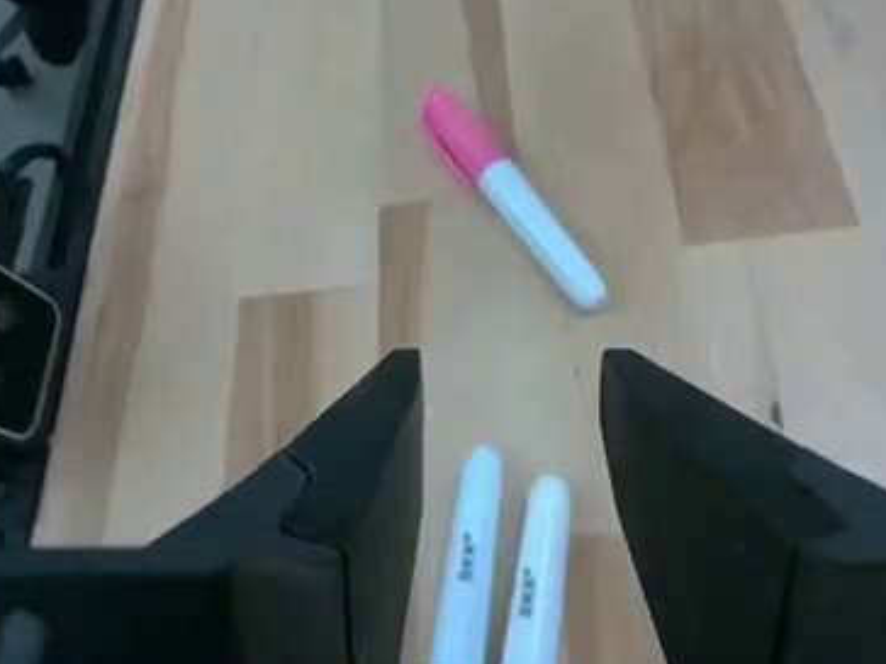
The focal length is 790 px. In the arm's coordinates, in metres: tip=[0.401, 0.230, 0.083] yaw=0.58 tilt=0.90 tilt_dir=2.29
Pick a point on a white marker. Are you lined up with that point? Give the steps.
White marker: pixel (534, 636)
Going straight down, the gripper lands at: (551, 512)
Error right in the image ≈ -0.005 m
Error up in the image ≈ -0.026 m
Image right, in the arm's axes = (cos(yaw), sin(yaw)) = (cos(0.58), sin(0.58)) = (0.836, 0.548)
Image up, in the arm's axes = (-sin(yaw), cos(yaw)) = (-0.548, 0.836)
Move = error right * image right + error up * image up = -0.005 * (0.836, 0.548) + (-0.026) * (-0.548, 0.836) = (0.010, -0.024) m
Goal = tip + move = (0.401, 0.230) + (0.010, -0.024) = (0.411, 0.206) m
Distance to move = sqrt(0.010^2 + (-0.024)^2) = 0.026 m
Lined up (within 0.02 m)? 0.026 >= 0.02, so no
